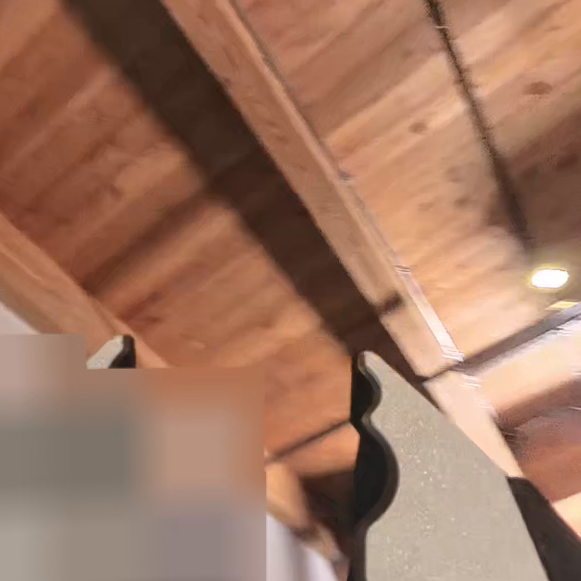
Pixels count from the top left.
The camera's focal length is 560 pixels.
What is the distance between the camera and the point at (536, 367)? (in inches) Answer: 128.7 in
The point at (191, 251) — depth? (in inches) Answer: 102.1 in
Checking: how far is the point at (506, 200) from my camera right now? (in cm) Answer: 265.7 cm
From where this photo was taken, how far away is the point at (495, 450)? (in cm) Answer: 307.6 cm
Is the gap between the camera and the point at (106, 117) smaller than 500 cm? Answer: Yes
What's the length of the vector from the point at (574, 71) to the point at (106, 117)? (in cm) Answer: 180.1 cm
